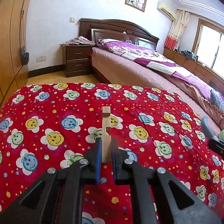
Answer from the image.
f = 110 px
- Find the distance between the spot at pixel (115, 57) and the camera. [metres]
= 1.109
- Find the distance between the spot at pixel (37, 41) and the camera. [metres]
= 1.061
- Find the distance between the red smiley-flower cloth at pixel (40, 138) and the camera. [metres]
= 0.135
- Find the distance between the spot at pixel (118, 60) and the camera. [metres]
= 1.046
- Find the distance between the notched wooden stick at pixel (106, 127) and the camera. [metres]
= 0.130
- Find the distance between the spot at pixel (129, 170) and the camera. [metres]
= 0.068
